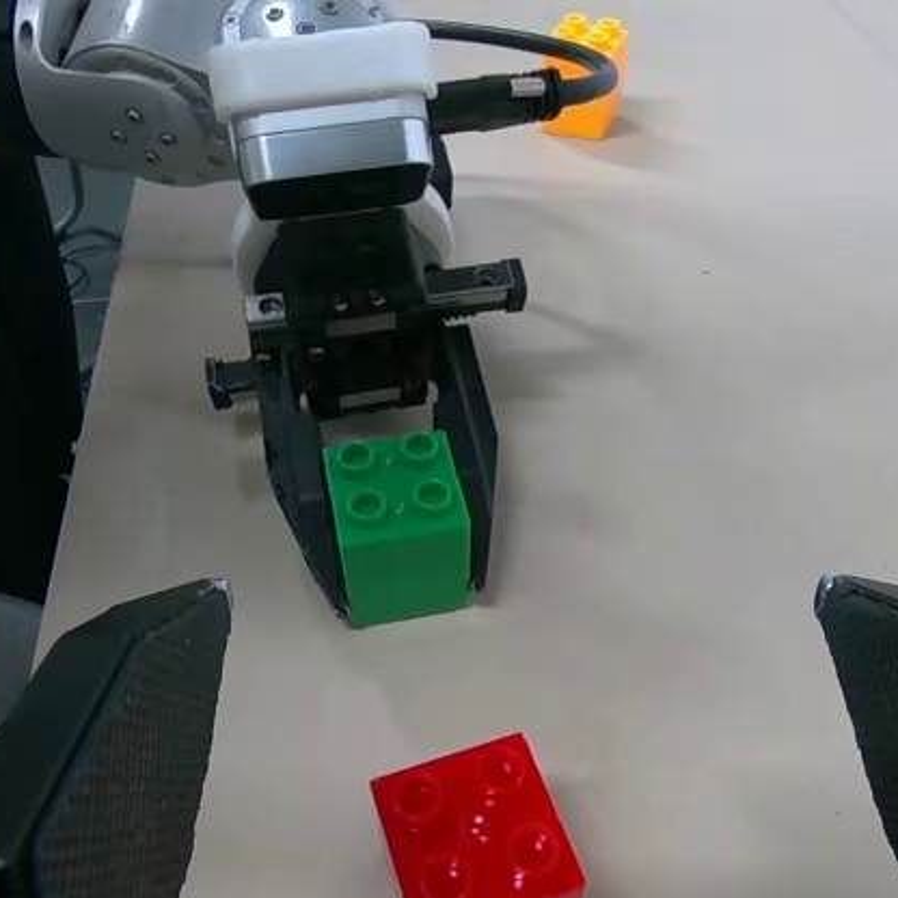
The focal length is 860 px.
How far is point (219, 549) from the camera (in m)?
0.235
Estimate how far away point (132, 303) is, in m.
0.308
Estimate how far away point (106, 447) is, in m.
0.260
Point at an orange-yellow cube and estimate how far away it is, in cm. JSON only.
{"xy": [611, 33], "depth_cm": 36.3}
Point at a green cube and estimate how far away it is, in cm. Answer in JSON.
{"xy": [400, 508], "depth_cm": 20.1}
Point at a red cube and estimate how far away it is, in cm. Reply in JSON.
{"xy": [491, 879], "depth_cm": 14.7}
